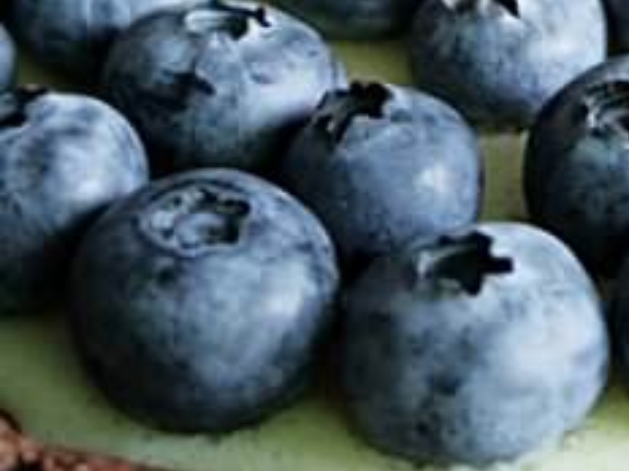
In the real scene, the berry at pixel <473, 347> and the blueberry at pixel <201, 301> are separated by 1.6 cm, point to point.
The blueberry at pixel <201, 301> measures 1.6 cm across.
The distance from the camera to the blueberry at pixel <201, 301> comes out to 23.5 cm.
